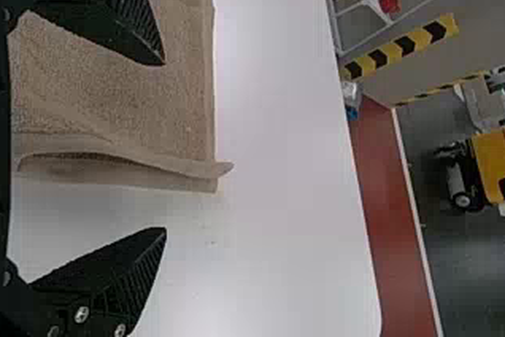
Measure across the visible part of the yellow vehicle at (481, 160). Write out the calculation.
Actual size ~ 73.9 cm
Edges: (474, 135), (495, 204)
Apparent size = sqrt((495 - 474)**2 + (204 - 135)**2) = 72 px
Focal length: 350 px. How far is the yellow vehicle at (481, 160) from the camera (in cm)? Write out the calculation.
Depth = focal length * actual size / apparent size = 350 * 73.9 / 72 = 359.2 cm
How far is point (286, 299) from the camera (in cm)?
33.9
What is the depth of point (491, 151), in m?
3.540
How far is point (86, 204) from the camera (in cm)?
23.5
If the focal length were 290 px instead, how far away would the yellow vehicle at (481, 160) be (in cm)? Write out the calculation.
Depth = focal length * actual size / apparent size = 290 * 73.9 / 72 = 297.7 cm
